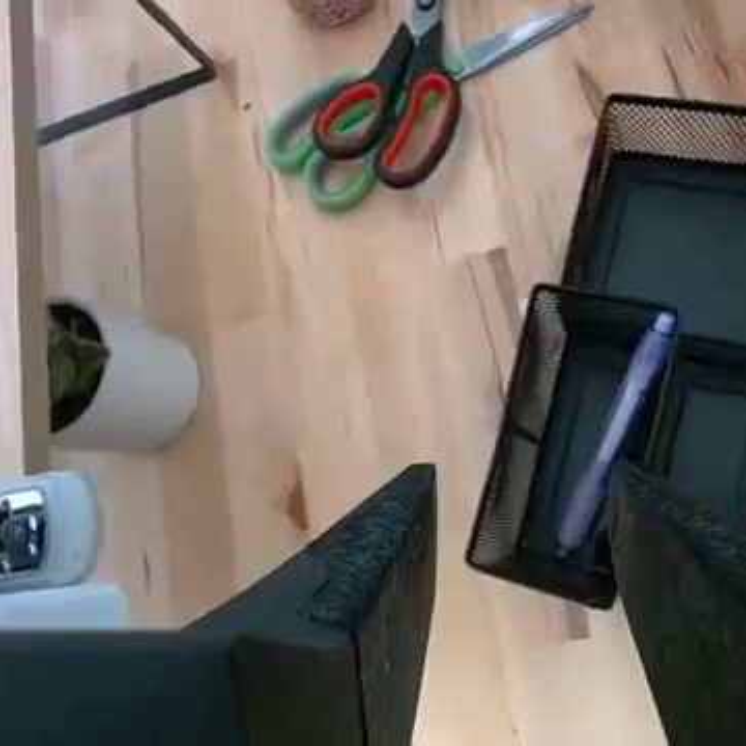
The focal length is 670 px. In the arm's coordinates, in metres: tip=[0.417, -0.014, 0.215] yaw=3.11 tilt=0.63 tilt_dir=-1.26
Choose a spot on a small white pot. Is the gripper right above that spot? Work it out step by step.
Small white pot: at (133, 421)
Going straight down, the gripper lands at: (600, 528)
Offset right in the picture: about -0.231 m
Offset up in the picture: about 0.053 m
Picture right, in the arm's axes = (cos(yaw), sin(yaw)) = (cos(3.11), sin(3.11)) = (-1.000, 0.032)
Picture up, in the arm's axes = (-sin(yaw), cos(yaw)) = (-0.032, -1.000)
Move = offset right * picture right + offset up * picture up = -0.231 * (-1.000, 0.032) + 0.053 * (-0.032, -1.000) = (0.229, -0.060) m
Goal = tip + move = (0.417, -0.014) + (0.229, -0.060) = (0.646, -0.074) m
Distance to move = sqrt(0.229^2 + (-0.060)^2) = 0.237 m
Lined up (within 0.02 m)? 0.237 >= 0.02, so no
